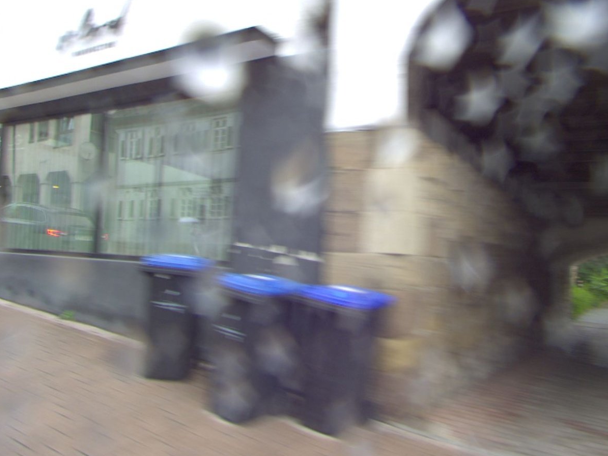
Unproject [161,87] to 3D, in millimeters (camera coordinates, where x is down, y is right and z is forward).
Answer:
(-1495, -1563, 5860)

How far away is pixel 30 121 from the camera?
7.43 meters

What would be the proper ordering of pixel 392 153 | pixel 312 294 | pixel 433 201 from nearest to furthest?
pixel 312 294 → pixel 392 153 → pixel 433 201

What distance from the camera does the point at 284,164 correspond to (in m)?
4.81

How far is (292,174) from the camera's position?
15.7ft

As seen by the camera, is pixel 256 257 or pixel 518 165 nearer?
pixel 256 257

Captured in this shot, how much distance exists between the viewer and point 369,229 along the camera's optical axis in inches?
173

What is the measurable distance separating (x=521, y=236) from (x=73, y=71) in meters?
7.05

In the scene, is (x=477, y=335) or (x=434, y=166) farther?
(x=477, y=335)

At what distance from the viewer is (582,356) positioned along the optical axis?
858cm

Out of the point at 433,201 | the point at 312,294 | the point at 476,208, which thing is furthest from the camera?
the point at 476,208

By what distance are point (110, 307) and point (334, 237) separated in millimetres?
3068

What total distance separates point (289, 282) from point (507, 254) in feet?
14.8

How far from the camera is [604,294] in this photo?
2131cm

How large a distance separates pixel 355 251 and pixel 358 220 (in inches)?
10.4

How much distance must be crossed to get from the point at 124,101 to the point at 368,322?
163 inches

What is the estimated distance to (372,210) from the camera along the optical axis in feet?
14.4

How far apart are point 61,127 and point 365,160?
5854 millimetres

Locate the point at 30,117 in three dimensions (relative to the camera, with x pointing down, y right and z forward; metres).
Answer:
(-1.45, -3.73, 7.38)

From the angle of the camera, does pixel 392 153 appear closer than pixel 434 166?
Yes

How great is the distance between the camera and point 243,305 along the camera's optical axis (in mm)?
3817

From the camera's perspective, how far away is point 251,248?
4.98 meters

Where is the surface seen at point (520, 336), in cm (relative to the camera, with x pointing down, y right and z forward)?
(171, 356, 812)
